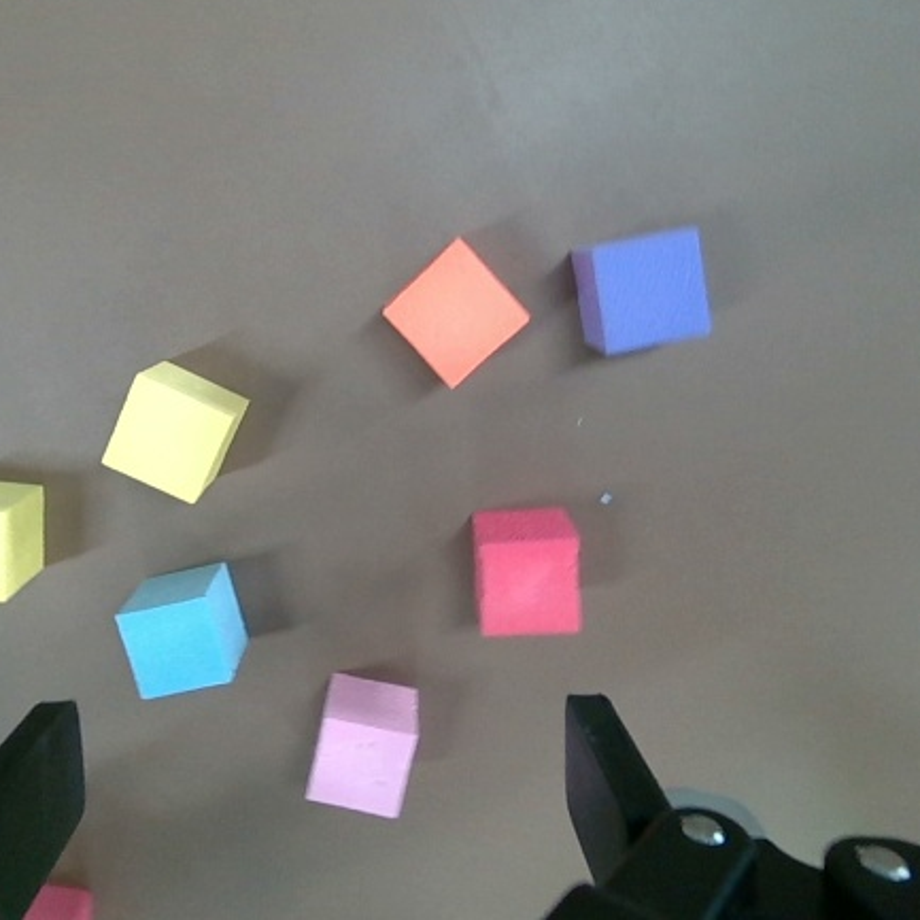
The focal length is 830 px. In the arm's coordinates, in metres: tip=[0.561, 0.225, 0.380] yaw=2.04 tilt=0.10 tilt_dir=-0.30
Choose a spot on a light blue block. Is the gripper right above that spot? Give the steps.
Light blue block: at (183, 627)
Where the gripper would land: (398, 394)
Gap right in the picture ≈ -0.131 m
Gap up in the picture ≈ -0.137 m
Picture right, in the arm's axes = (cos(yaw), sin(yaw)) = (cos(2.04), sin(2.04)) = (-0.452, 0.892)
Picture up, in the arm's axes = (-sin(yaw), cos(yaw)) = (-0.892, -0.452)
Move = gap right × picture right + gap up × picture up = -0.131 × (-0.452, 0.892) + (-0.137) × (-0.892, -0.452) = (0.181, -0.055) m
Target = tip + move = (0.561, 0.225) + (0.181, -0.055) = (0.742, 0.170) m
Distance to move = √(0.181² + (-0.055)²) = 0.189 m
Lined up (within 0.02 m)? 0.189 ≥ 0.02, so no
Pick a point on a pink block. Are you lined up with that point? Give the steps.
Pink block: at (527, 549)
Where the gripper would land: (398, 394)
Gap right in the picture ≈ 0.080 m
Gap up in the picture ≈ -0.085 m
Picture right, in the arm's axes = (cos(yaw), sin(yaw)) = (cos(2.04), sin(2.04)) = (-0.452, 0.892)
Picture up, in the arm's axes = (-sin(yaw), cos(yaw)) = (-0.892, -0.452)
Move = gap right × picture right + gap up × picture up = 0.080 × (-0.452, 0.892) + (-0.085) × (-0.892, -0.452) = (0.040, 0.110) m
Target = tip + move = (0.561, 0.225) + (0.040, 0.110) = (0.601, 0.335) m
Distance to move = √(0.040² + 0.110²) = 0.117 m
Lined up (within 0.02 m)? 0.117 ≥ 0.02, so no
